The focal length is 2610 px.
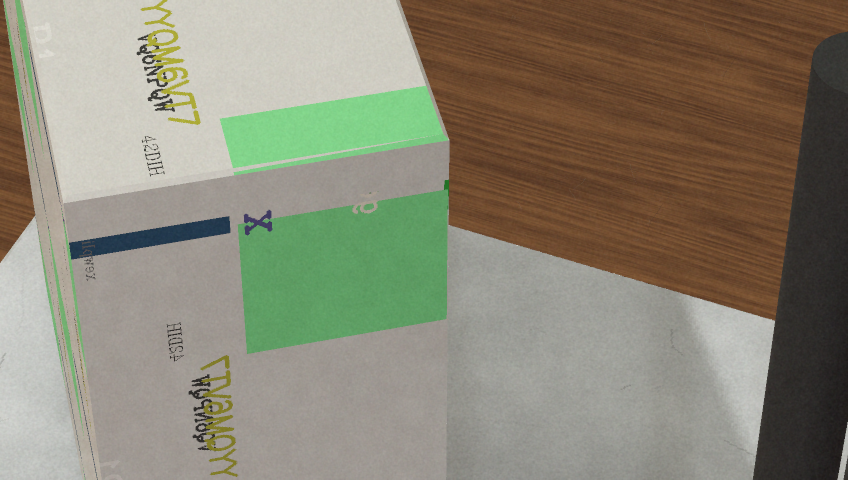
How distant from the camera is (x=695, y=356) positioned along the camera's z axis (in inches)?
25.14

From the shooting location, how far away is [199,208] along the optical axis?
41.0 cm

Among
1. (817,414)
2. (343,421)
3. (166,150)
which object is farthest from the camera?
(343,421)

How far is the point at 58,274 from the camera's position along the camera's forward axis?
50.8cm

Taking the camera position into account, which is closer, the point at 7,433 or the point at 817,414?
the point at 817,414

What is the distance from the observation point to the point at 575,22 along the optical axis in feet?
6.178

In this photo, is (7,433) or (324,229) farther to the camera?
(7,433)

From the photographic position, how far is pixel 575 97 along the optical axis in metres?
1.827

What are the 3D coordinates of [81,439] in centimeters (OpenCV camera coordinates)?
(-7.2, 4.2, 55.1)

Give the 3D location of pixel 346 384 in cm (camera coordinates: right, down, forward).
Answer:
(-1.3, 2.5, 44.7)

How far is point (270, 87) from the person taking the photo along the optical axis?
42.0 cm

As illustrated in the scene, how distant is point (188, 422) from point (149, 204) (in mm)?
53

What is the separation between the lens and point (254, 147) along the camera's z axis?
0.410 m

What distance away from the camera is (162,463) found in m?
0.451

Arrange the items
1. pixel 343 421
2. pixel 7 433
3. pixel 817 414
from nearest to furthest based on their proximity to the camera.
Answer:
pixel 817 414, pixel 343 421, pixel 7 433

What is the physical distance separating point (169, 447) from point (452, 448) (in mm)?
178

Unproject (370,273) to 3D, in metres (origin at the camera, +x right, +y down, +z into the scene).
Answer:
(-0.009, 0.006, 0.429)

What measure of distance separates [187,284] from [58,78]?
0.039 metres

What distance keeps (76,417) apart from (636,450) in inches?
5.41

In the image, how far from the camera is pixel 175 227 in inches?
16.19

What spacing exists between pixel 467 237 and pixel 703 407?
3.16 inches

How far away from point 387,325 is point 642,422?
0.642 feet

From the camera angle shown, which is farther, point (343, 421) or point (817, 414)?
point (343, 421)
